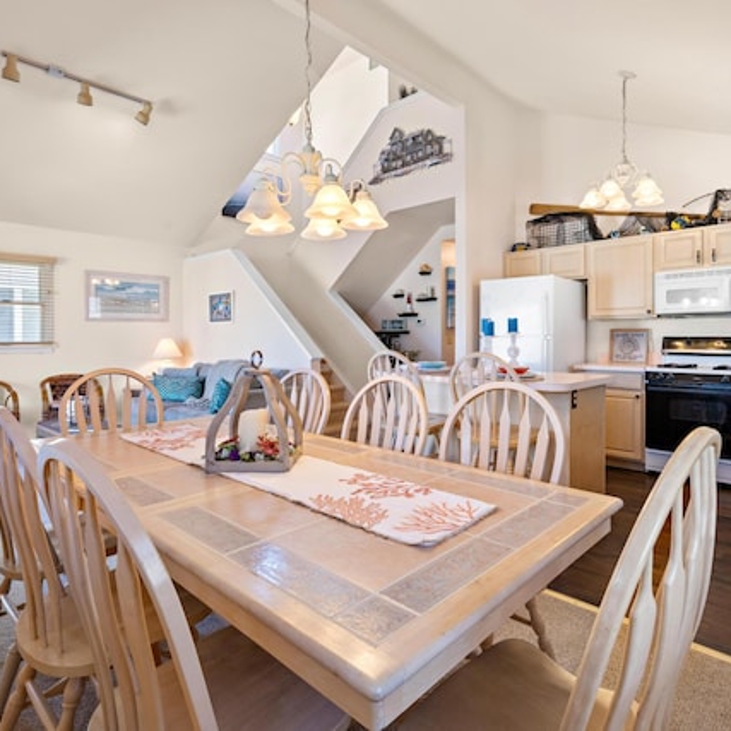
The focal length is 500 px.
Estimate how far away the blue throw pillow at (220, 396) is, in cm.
483.2
